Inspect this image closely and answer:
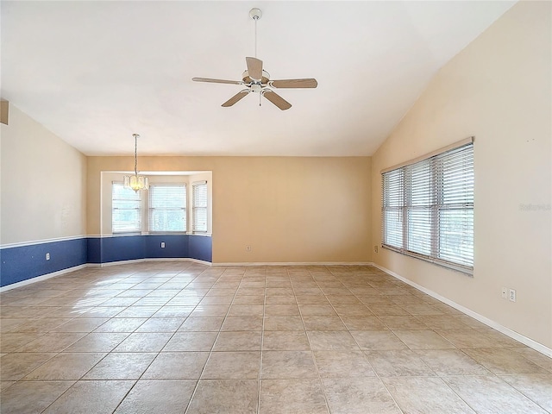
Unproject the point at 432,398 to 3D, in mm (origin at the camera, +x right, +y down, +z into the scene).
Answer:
(1094, 1335, 1840)

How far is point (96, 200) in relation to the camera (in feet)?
20.8

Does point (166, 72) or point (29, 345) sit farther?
point (166, 72)

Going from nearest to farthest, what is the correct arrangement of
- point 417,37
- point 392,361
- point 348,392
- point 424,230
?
point 348,392 → point 392,361 → point 417,37 → point 424,230

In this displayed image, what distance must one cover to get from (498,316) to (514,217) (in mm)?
1104

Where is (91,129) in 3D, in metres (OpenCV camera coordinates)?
(-3.62, -1.52, 5.17)

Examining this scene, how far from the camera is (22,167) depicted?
4625mm

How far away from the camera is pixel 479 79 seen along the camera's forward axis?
3145 millimetres

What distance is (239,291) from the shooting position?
4.31 metres

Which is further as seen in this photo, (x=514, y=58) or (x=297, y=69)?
(x=297, y=69)

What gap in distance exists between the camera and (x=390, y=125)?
507 centimetres

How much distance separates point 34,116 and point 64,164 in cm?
116

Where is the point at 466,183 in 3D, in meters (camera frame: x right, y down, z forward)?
(2.43, -0.30, 3.37)

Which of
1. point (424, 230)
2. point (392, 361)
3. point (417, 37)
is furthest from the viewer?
point (424, 230)

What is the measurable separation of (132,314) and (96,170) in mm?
4478

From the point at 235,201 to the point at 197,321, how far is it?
3489mm

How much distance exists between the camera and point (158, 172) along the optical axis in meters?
6.49

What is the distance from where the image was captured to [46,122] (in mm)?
4926

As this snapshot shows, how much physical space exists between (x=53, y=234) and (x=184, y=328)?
429 centimetres

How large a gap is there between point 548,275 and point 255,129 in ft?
14.9

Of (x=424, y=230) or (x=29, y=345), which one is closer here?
(x=29, y=345)

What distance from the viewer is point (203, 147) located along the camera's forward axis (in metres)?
5.93

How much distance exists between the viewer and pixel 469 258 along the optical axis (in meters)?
3.31
